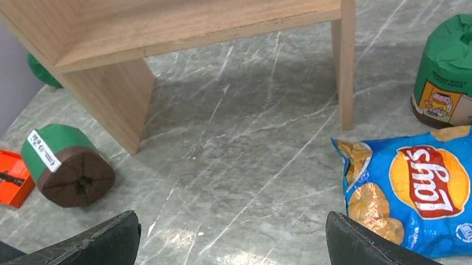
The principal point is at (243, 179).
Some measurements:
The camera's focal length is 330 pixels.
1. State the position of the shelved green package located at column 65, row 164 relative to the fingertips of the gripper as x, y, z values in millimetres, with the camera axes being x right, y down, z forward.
-267, -41, 349
